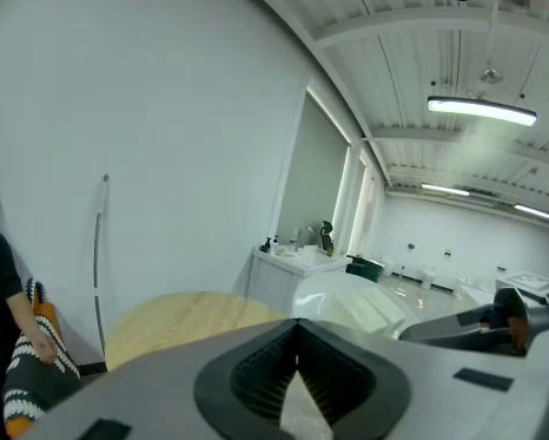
range to pixel 405,131 = 2.22 metres
the table near 180,316 range from camera = 0.53 metres
the plate near 351,310 depth (from camera) = 0.15 metres
the plate near 351,310 distance from the table near 180,316 = 0.60 metres
pixel 145,289 distance to camera = 0.86 metres
estimated depth of pixel 283,249 = 1.60 metres
distance camera to pixel 262,161 = 1.33 metres
